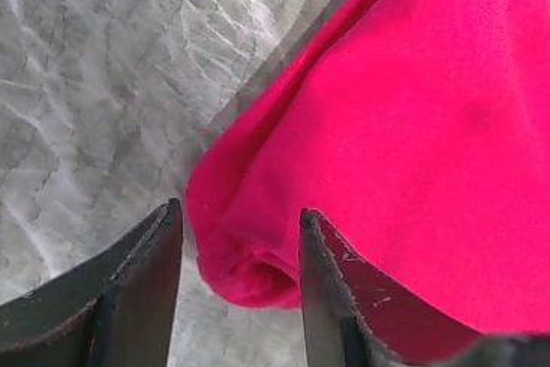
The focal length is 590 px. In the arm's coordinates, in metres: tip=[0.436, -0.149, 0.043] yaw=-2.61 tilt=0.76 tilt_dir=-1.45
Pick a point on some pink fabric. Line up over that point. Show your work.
Pink fabric: at (513, 120)
Spot straight below the gripper: (225, 206)
Error right in the image ≈ 0.088 m
Error up in the image ≈ 0.021 m
Image right, in the arm's axes = (cos(yaw), sin(yaw)) = (cos(-2.61), sin(-2.61)) = (-0.862, -0.507)
Image up, in the arm's axes = (-sin(yaw), cos(yaw)) = (0.507, -0.862)
Move = error right × image right + error up × image up = 0.088 × (-0.862, -0.507) + 0.021 × (0.507, -0.862) = (-0.065, -0.063) m
Goal = tip + move = (0.436, -0.149) + (-0.065, -0.063) = (0.371, -0.212) m
Length of the move = √((-0.065)² + (-0.063)²) = 0.091 m
Already lined up (within 0.02 m)? 0.091 ≥ 0.02, so no
